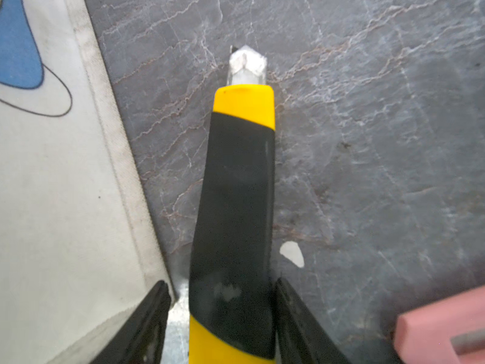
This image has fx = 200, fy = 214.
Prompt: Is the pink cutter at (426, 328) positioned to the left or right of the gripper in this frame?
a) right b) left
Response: a) right

